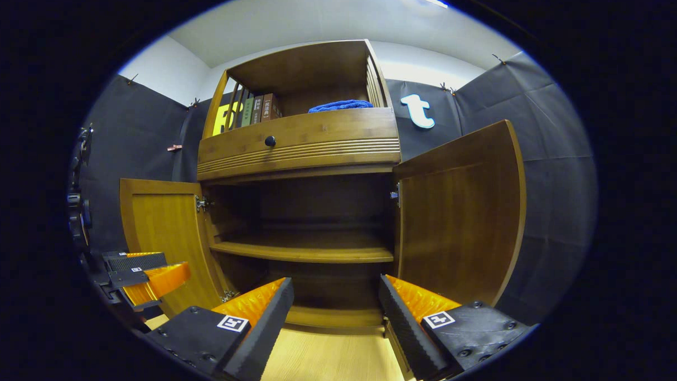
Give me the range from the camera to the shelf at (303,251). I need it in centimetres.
44.7 cm.
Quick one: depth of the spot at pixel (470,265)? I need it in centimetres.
12.4 cm.
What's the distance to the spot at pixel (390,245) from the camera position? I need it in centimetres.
45.5 cm.
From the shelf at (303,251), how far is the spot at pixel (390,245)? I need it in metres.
0.237 m.
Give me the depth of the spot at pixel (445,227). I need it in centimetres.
18.2 cm.
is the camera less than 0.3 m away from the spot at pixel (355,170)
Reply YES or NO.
NO.
